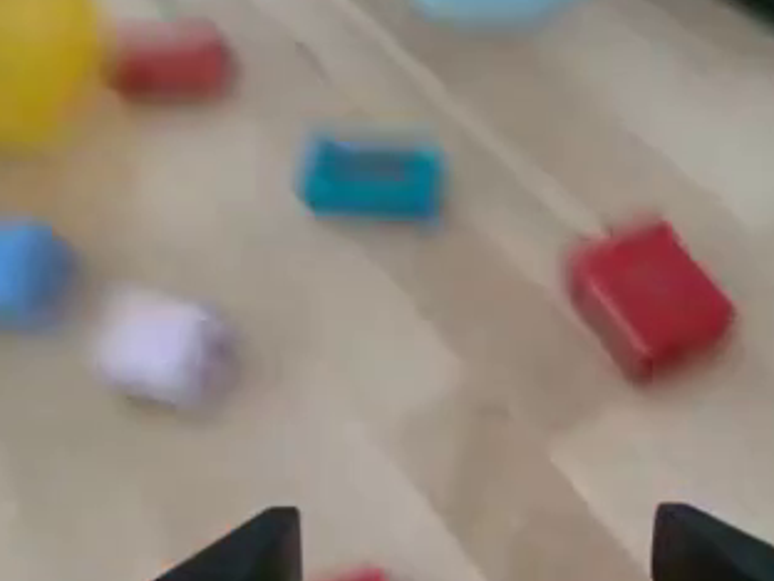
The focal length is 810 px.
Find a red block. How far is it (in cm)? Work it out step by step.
Position in the image: (648, 299)
Edges: (603, 238), (689, 353)
Size in pixels = √((689 − 603)² + (353 − 238)²) = 144 px
Actual size ≈ 6.0 cm
Depth = focal length × actual size / size in pixels = 810 × 6.0 / 144 = 33.8 cm
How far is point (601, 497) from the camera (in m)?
0.306
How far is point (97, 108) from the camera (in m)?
0.461
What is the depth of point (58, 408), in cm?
36.2
